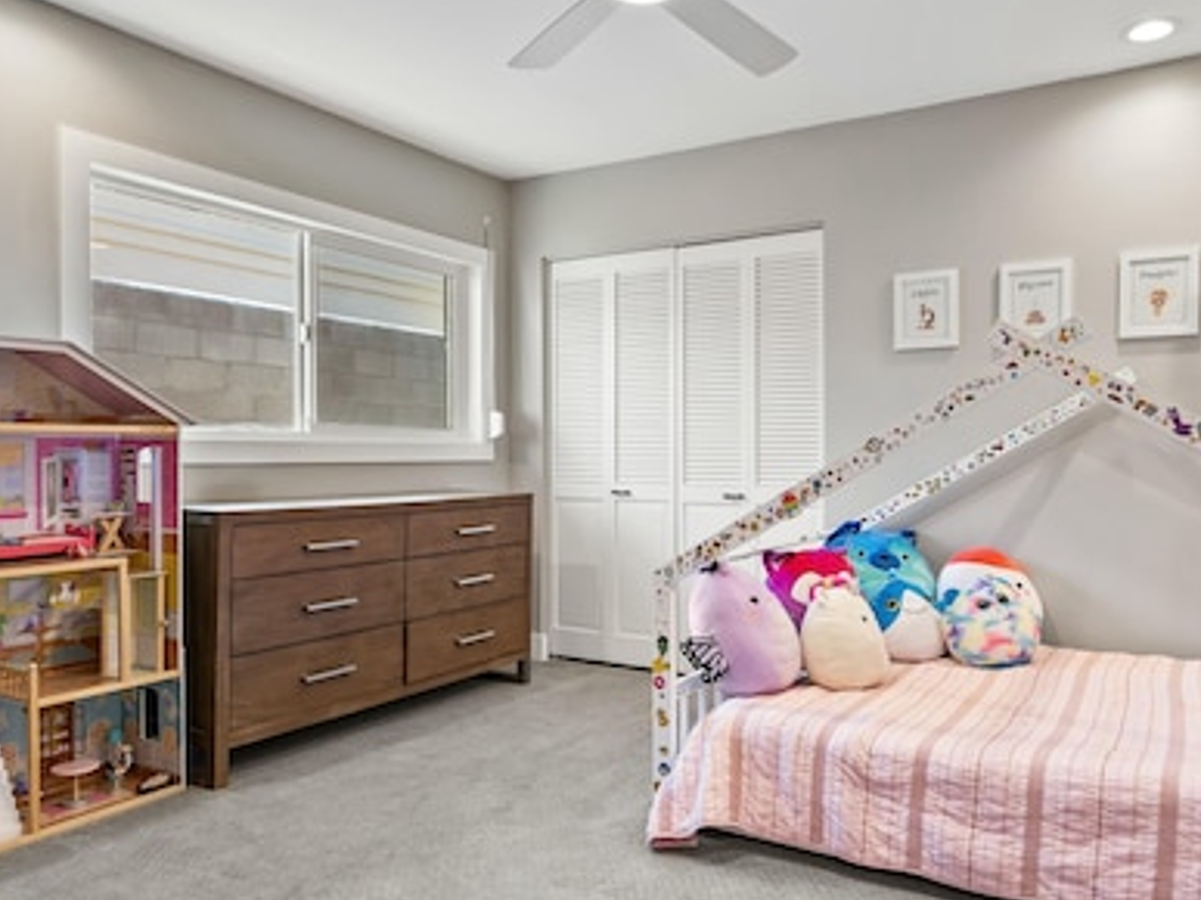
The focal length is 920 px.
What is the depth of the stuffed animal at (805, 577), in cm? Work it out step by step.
Endpoints: (778, 600), (845, 553)
Actual size ≈ 26.7 cm
Size in pixels = √((845 − 778)² + (600 − 553)²) = 82 px
Depth = focal length × actual size / size in pixels = 920 × 26.7 / 82 = 299.6 cm
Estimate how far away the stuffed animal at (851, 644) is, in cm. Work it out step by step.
Endpoints: (846, 585), (846, 691)
Actual size ≈ 31.4 cm
Size in pixels = 691 − 585 = 106 px
Depth = focal length × actual size / size in pixels = 920 × 31.4 / 106 = 272.5 cm
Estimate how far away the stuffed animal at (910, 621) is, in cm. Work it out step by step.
Endpoints: (909, 587), (909, 663)
Actual size ≈ 25.9 cm
Size in pixels = 663 − 587 = 76 px
Depth = focal length × actual size / size in pixels = 920 × 25.9 / 76 = 313.5 cm
